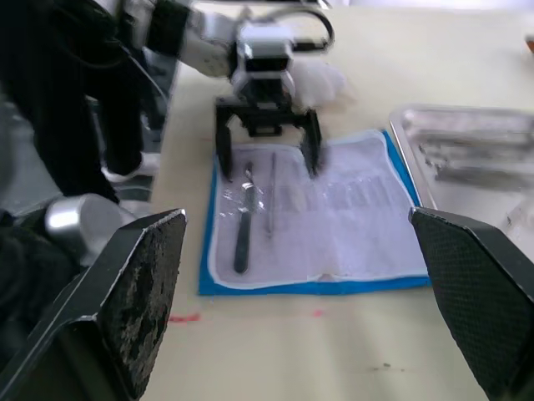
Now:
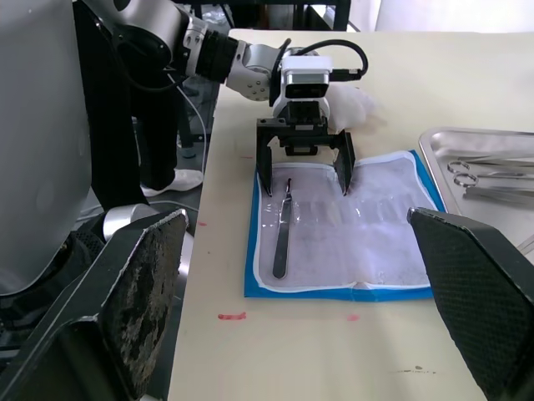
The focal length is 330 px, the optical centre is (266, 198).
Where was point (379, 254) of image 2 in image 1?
[347, 242]
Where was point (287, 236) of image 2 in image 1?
[249, 226]
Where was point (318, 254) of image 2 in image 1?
[281, 244]
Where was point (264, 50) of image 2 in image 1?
[221, 20]
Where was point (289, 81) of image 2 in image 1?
[250, 55]
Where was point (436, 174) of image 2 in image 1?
[408, 155]
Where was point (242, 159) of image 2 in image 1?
[201, 141]
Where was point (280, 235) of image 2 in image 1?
[242, 224]
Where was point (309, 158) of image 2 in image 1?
[274, 139]
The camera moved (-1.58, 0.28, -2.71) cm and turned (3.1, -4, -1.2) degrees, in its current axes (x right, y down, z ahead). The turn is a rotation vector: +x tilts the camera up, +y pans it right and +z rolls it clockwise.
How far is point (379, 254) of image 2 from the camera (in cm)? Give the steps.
Match in image 1: (347, 242)
Lens distortion: small
With the camera's turn undone = (347, 242) rotated by (-3.1, 4, 1.2) degrees = (372, 263)
Shift in y = 263 − 254 = 9 px, too small to triangulate
Depth by eye ≈ 28.4 cm
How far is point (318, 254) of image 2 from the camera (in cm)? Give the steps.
Match in image 1: (281, 244)
Lens distortion: small
With the camera's turn undone = (281, 244) rotated by (-3.1, 4, 1.2) degrees = (303, 263)
Shift in x = 303 − 318 = -15 px
Pixels from centre = 303 − 266 = 37 px
Depth = (focal length × move right − pixels from centre × move ahead) / shift = (330 × (-1.58) − 37 × (-2.71)) / (-15) = (-521.4 − (-100.27)) / (-15) = -421.13 / (-15) = 28.1 cm
